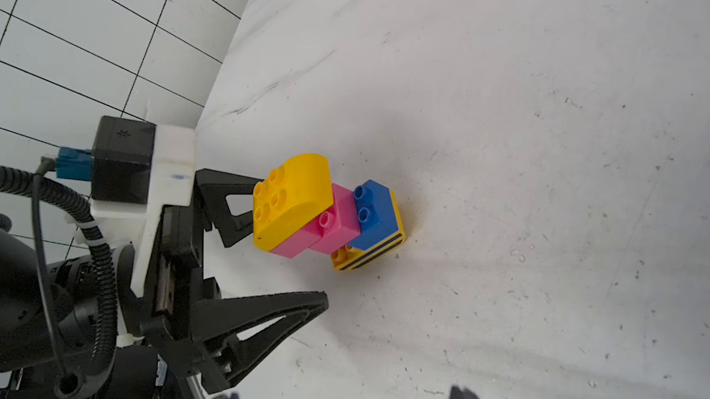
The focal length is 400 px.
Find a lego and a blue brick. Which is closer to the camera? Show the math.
Lego: at (294, 195), depth ≈ 23.3 cm
Blue brick: at (374, 197), depth ≈ 26.6 cm
Depths: 23.3 < 26.6
Closer to the camera: lego
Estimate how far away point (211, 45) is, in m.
0.703
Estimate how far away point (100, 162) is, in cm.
19.0
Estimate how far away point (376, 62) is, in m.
0.361
